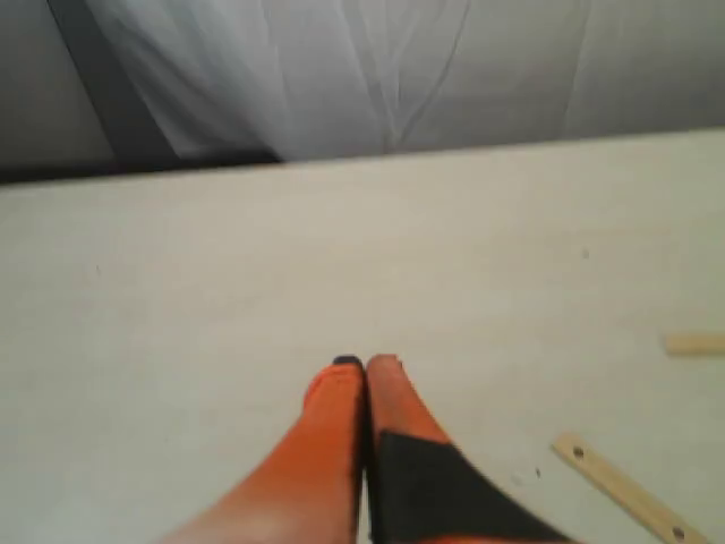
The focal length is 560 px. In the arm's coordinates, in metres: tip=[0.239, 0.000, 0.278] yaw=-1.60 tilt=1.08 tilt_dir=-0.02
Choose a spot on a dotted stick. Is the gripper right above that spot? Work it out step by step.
Dotted stick: at (624, 492)
Where the gripper would land: below the image
Offset right in the image: about 0.176 m
Offset up in the image: about 0.074 m
Image right, in the arm's axes = (cos(yaw), sin(yaw)) = (cos(-1.60), sin(-1.60)) = (-0.029, -1.000)
Image up, in the arm's axes = (-sin(yaw), cos(yaw)) = (1.000, -0.029)
Move = offset right * image right + offset up * image up = 0.176 * (-0.029, -1.000) + 0.074 * (1.000, -0.029) = (0.069, -0.178) m
Target = tip + move = (0.239, 0.000) + (0.069, -0.178) = (0.308, -0.178) m
Length of the move = sqrt(0.069^2 + (-0.178)^2) = 0.191 m
Lined up (within 0.02 m)? 0.191 >= 0.02, so no
